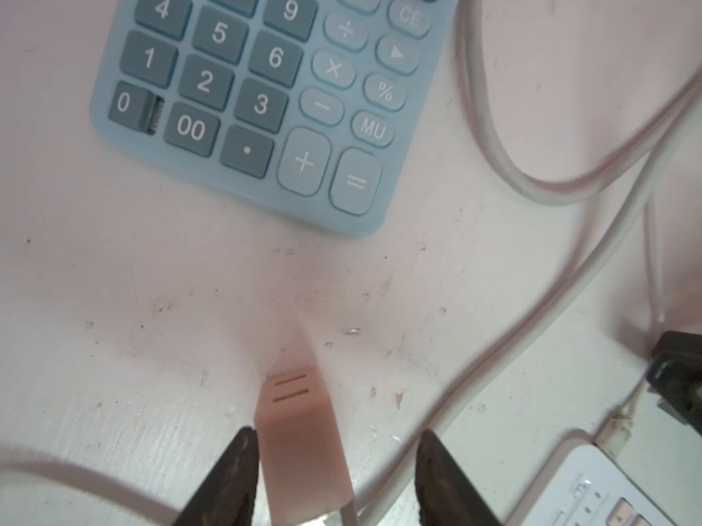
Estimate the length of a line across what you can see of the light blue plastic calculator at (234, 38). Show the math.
True size ≈ 11.8 cm
Edges: (119, 1), (423, 100)
Apparent size = sqrt((423 - 119)^2 + (100 - 1)^2) = 320 px
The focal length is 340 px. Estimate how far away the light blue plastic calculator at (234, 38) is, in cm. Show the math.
Distance from the camera = focal length * true size / apparent size = 340 * 11.8 / 320 = 12.5 cm
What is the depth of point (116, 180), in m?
0.14
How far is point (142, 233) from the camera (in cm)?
13.8
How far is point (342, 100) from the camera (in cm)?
13.2
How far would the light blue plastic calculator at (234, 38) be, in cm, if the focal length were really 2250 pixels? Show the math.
Distance from the camera = focal length * true size / apparent size = 2250 * 11.8 / 320 = 83.0 cm
